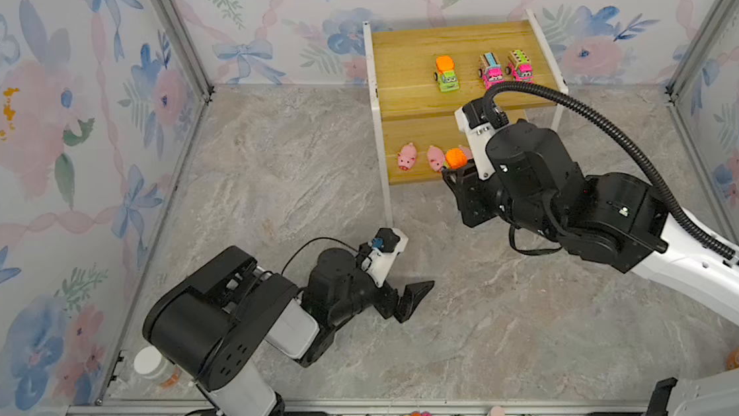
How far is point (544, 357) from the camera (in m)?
0.838
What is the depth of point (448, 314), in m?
0.880
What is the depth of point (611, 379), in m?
0.813
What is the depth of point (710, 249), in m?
0.434
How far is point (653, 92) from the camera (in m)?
1.218
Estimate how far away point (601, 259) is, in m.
0.455
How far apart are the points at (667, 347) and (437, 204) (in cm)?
47.8
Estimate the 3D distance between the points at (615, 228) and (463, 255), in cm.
54.1
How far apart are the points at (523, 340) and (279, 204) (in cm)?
54.1
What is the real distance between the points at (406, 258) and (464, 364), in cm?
21.4
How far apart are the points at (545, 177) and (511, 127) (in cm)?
6.8
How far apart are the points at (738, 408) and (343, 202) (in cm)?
71.6
